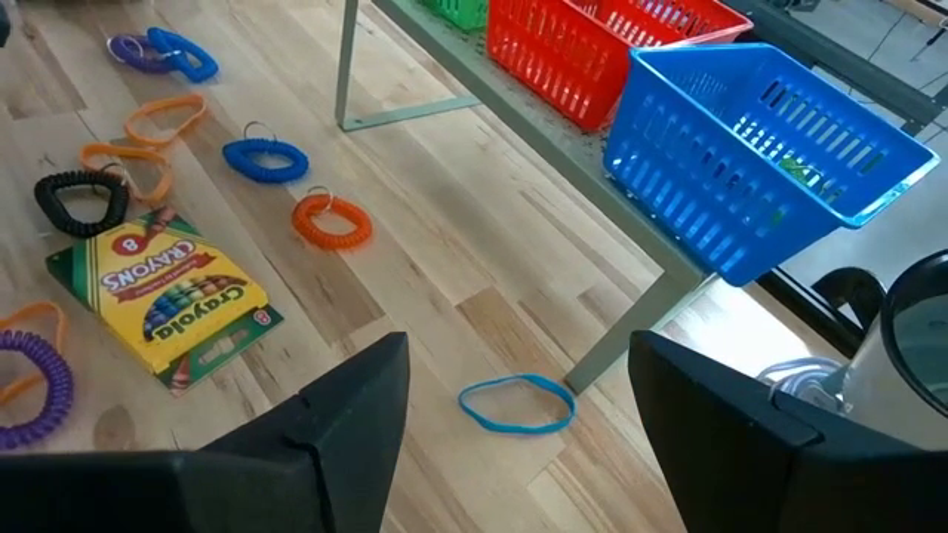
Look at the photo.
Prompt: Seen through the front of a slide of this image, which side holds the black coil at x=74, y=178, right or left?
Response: Left

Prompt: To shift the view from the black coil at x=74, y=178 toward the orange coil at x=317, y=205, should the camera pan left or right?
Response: Right

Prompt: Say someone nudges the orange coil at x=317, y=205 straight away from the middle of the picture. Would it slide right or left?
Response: Left

